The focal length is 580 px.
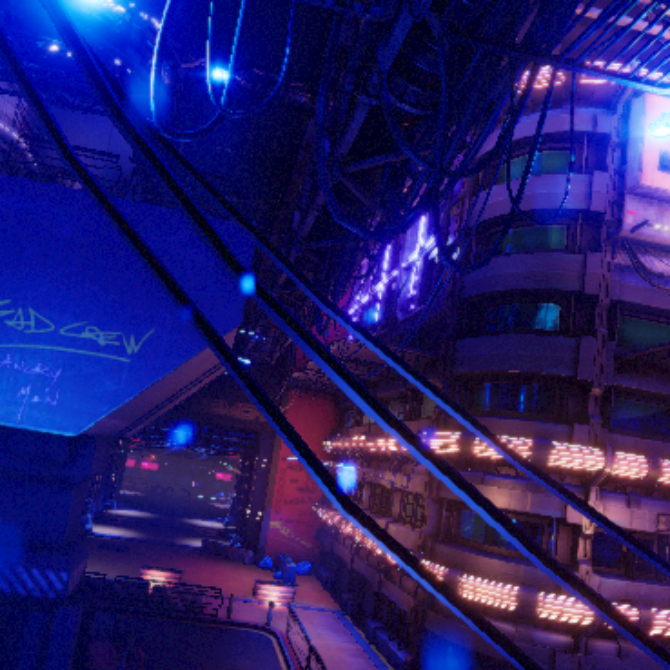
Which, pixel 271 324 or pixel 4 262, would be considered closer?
pixel 4 262

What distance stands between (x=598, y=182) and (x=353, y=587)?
908 inches

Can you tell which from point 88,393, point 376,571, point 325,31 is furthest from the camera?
point 376,571

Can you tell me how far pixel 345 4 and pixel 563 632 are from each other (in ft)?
63.3

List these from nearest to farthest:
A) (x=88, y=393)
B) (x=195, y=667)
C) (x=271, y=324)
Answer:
(x=88, y=393)
(x=195, y=667)
(x=271, y=324)

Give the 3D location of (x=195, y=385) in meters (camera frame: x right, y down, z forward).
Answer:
(-5.30, 1.95, 21.28)

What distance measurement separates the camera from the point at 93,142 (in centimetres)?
4693

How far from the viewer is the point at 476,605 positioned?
64.5 feet

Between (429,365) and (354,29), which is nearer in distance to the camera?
(354,29)

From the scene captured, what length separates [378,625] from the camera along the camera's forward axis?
25.8 m

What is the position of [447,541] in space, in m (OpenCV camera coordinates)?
(4.06, 7.69, 21.41)

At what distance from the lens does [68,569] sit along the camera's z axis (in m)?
15.4

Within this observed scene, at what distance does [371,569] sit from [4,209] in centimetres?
2226

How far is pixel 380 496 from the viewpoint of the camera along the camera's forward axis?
29.1m

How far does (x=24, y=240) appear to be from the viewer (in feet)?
45.9

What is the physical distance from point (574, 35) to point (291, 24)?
22548 mm

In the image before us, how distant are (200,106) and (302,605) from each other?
2470 centimetres

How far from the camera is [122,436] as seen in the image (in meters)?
21.1

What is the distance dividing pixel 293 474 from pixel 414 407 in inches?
639

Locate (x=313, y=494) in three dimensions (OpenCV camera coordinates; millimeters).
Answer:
(-1704, 11500, 40873)

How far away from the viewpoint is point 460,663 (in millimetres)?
19896

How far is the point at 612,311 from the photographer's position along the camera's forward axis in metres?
21.6

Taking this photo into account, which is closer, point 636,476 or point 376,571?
point 636,476
